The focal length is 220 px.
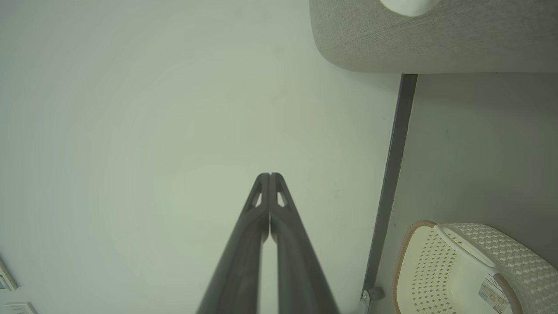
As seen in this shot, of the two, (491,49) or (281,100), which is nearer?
(491,49)

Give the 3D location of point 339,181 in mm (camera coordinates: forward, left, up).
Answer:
(693, -193, -23)

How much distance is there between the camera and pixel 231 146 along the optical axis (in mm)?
590

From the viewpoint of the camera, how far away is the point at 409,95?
58.9 centimetres

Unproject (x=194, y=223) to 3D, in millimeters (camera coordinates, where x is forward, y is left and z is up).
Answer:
(677, 269, -155)

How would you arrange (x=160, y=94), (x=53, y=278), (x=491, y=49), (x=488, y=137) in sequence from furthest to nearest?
1. (x=53, y=278)
2. (x=160, y=94)
3. (x=488, y=137)
4. (x=491, y=49)

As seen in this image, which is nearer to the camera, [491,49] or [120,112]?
[491,49]

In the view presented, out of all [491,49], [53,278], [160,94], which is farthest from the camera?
[53,278]

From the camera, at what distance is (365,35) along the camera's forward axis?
0.257 meters

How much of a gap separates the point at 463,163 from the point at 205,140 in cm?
62.7

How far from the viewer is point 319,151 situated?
0.636 metres

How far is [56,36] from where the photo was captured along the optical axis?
0.422m

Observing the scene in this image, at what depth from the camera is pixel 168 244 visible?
69.3cm

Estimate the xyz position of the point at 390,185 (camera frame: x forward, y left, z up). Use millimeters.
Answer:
(716, -370, -35)

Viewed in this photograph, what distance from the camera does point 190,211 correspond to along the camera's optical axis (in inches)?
25.86

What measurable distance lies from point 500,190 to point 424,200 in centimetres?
20.9

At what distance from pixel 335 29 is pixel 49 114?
2.135 feet

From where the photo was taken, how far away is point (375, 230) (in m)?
0.798

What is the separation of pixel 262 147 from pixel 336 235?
43.5 centimetres

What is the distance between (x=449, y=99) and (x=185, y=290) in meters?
1.007

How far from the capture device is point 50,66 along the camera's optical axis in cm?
44.2

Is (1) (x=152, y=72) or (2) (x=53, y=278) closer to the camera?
(1) (x=152, y=72)

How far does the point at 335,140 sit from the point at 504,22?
503mm
